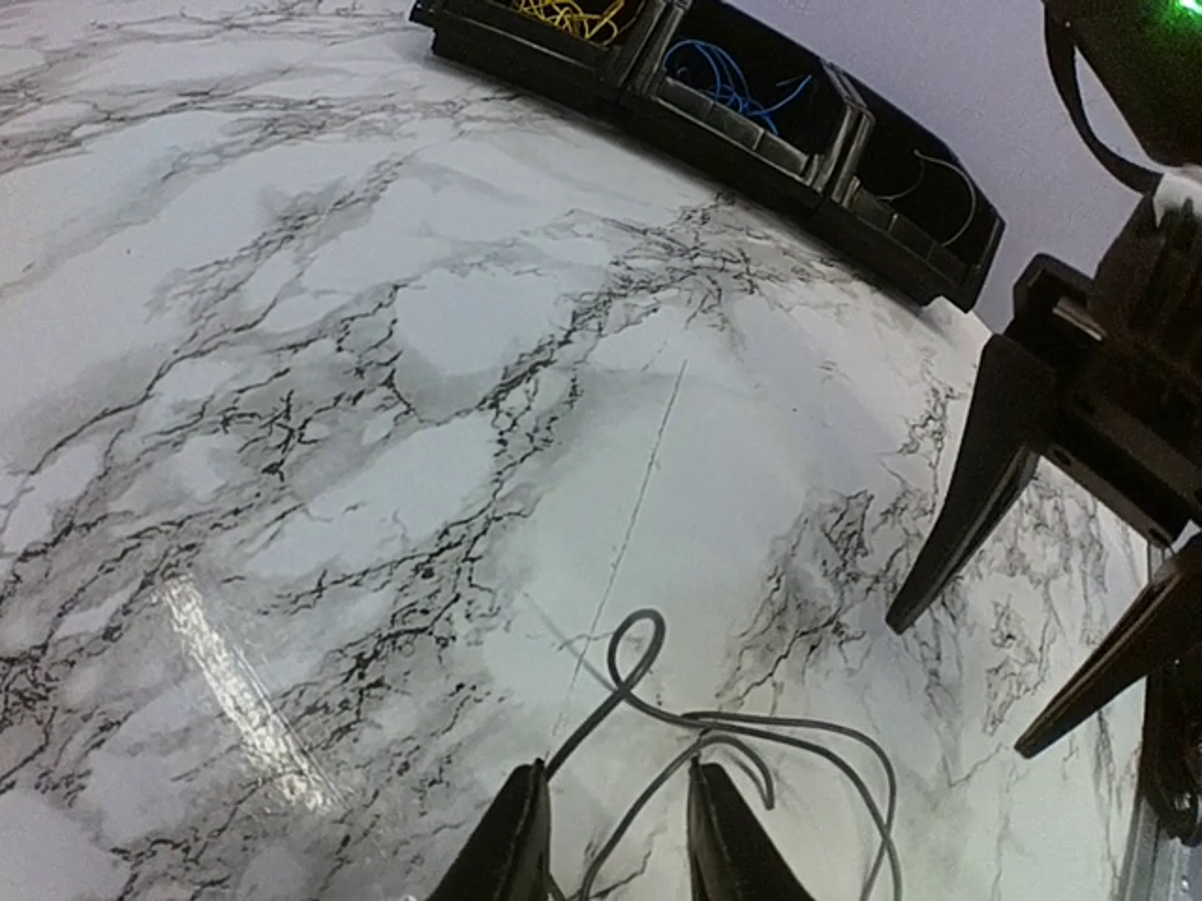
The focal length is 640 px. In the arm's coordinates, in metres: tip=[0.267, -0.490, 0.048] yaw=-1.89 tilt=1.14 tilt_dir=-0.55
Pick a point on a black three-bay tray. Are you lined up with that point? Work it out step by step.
Black three-bay tray: at (840, 160)
Spot straight below the gripper: (544, 812)
Offset right in the image ≈ 0.129 m
Offset up in the image ≈ 0.302 m
Image right, in the arm's axes = (cos(yaw), sin(yaw)) = (cos(-1.89), sin(-1.89)) = (-0.314, -0.949)
Image up, in the arm's axes = (-sin(yaw), cos(yaw)) = (0.949, -0.314)
Move = offset right × image right + offset up × image up = 0.129 × (-0.314, -0.949) + 0.302 × (0.949, -0.314) = (0.246, -0.217) m
Target = tip + move = (0.267, -0.490) + (0.246, -0.217) = (0.513, -0.707) m
Distance to move = √(0.246² + (-0.217)²) = 0.328 m
Lined up (within 0.02 m)? 0.328 ≥ 0.02, so no
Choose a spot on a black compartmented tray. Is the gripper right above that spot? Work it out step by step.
Black compartmented tray: at (785, 169)
Spot straight below the gripper: (544, 812)
Offset right in the image ≈ 0.103 m
Offset up in the image ≈ 0.295 m
Image right, in the arm's axes = (cos(yaw), sin(yaw)) = (cos(-1.89), sin(-1.89)) = (-0.314, -0.949)
Image up, in the arm's axes = (-sin(yaw), cos(yaw)) = (0.949, -0.314)
Move = offset right × image right + offset up × image up = 0.103 × (-0.314, -0.949) + 0.295 × (0.949, -0.314) = (0.248, -0.190) m
Target = tip + move = (0.267, -0.490) + (0.248, -0.190) = (0.515, -0.680) m
Distance to move = √(0.248² + (-0.190)²) = 0.312 m
Lined up (within 0.02 m)? 0.312 ≥ 0.02, so no
